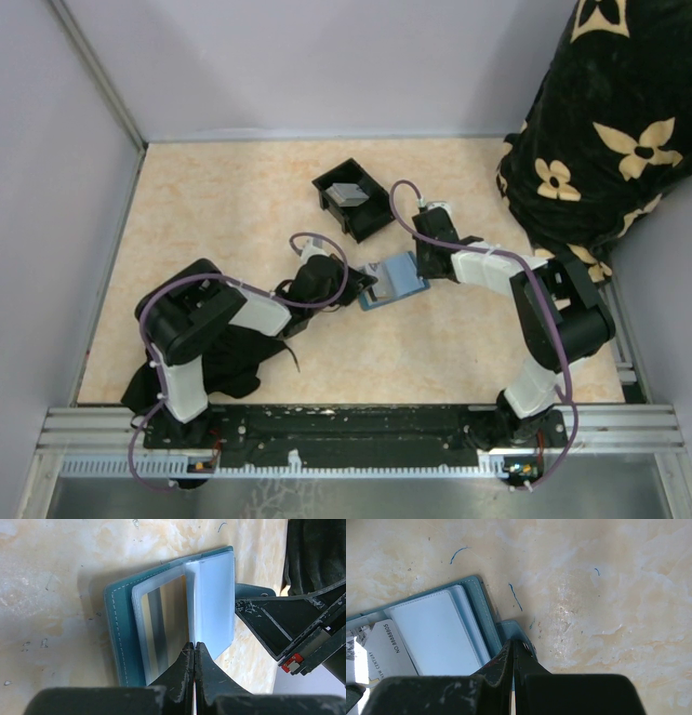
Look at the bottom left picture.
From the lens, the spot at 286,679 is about 63 centimetres away.
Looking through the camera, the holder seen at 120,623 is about 13 centimetres away.
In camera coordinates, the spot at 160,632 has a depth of 16 centimetres.
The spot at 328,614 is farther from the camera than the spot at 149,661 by 3 centimetres.
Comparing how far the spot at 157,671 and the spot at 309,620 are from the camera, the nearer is the spot at 157,671.
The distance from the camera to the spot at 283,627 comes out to 21 centimetres.
